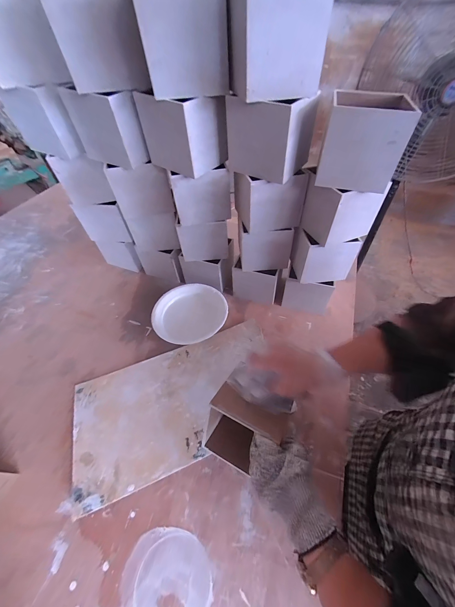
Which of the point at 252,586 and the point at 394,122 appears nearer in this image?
the point at 394,122

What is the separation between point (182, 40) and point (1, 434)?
716 millimetres

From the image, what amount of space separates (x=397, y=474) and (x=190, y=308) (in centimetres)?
47.0

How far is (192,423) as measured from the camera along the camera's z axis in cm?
48.3

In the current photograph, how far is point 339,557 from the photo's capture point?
9.89 inches

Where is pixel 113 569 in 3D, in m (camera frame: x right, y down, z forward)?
(-0.161, 0.383, 0.377)

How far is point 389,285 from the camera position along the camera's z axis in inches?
59.19

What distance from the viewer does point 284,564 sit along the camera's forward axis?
360 millimetres

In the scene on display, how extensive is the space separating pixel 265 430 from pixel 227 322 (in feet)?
1.00

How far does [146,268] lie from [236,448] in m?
0.52

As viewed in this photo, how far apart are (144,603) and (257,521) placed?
178mm

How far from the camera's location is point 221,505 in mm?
408

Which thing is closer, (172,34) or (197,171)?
(172,34)

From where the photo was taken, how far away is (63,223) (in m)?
0.90

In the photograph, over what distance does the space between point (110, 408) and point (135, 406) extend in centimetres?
4.6

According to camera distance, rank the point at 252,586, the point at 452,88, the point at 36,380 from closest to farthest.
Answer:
the point at 252,586
the point at 36,380
the point at 452,88

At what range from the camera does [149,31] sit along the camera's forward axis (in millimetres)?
306

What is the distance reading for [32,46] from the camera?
0.40 m

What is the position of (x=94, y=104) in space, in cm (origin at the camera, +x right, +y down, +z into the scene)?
(-21.3, -32.4, 40.3)

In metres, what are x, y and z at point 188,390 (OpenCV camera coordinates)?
(-0.077, 0.180, 0.523)

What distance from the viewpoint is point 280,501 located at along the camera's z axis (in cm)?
29.5

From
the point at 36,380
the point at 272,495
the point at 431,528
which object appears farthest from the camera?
the point at 36,380

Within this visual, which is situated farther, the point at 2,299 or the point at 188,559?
the point at 2,299
